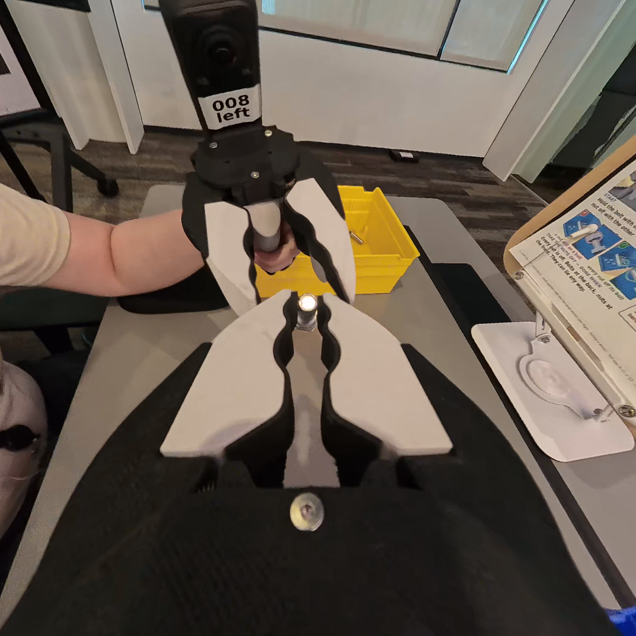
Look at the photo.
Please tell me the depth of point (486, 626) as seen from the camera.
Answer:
The depth at point (486, 626) is 4.0 cm.
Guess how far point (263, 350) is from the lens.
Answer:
The picture puts point (263, 350) at a depth of 9.3 cm.
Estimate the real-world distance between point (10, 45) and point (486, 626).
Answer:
A string stretched from point (10, 45) to point (486, 626) would measure 103.3 cm.
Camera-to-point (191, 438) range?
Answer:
The distance between the lens and point (191, 438) is 6.6 cm.
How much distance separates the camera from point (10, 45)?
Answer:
The camera is separated from point (10, 45) by 56.2 cm.
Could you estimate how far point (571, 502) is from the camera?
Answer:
Along the camera's viewing axis, point (571, 502) is 37.0 cm out.
